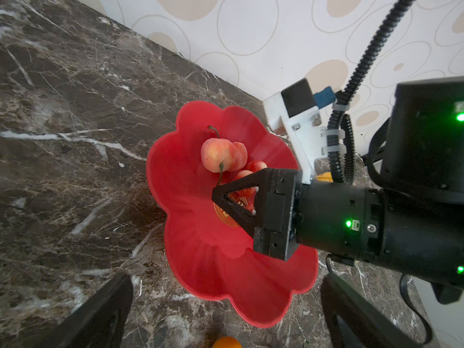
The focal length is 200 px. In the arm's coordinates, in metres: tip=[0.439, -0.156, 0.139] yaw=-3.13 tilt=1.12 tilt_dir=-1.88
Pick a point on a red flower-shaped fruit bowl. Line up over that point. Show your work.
Red flower-shaped fruit bowl: at (217, 267)
Where the gripper would land: (151, 293)
Offset right in the picture ≈ 0.061 m
Offset up in the picture ≈ 0.023 m
Picture right, in the arm's axes = (cos(yaw), sin(yaw)) = (cos(-3.13), sin(-3.13)) = (-1.000, -0.012)
Picture up, in the arm's axes = (-sin(yaw), cos(yaw)) = (0.012, -1.000)
Move = offset right · picture right + offset up · picture up = 0.061 · (-1.000, -0.012) + 0.023 · (0.012, -1.000) = (-0.061, -0.024) m
New position = tip + move = (0.439, -0.156) + (-0.061, -0.024) = (0.378, -0.180) m
Length of the move = √((-0.061)² + (-0.024)²) = 0.066 m
Lined up already (within 0.02 m)? 0.066 ≥ 0.02, so no
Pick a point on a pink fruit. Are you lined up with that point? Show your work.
Pink fruit: at (217, 149)
Where the gripper would land: (151, 293)
Offset right in the picture ≈ 0.039 m
Offset up in the picture ≈ 0.146 m
Picture right, in the arm's axes = (cos(yaw), sin(yaw)) = (cos(-3.13), sin(-3.13)) = (-1.000, -0.012)
Picture up, in the arm's axes = (-sin(yaw), cos(yaw)) = (0.012, -1.000)
Move = offset right · picture right + offset up · picture up = 0.039 · (-1.000, -0.012) + 0.146 · (0.012, -1.000) = (-0.037, -0.146) m
New position = tip + move = (0.439, -0.156) + (-0.037, -0.146) = (0.402, -0.302) m
Length of the move = √((-0.037)² + (-0.146)²) = 0.151 m
Lined up (within 0.02 m)? 0.151 ≥ 0.02, so no
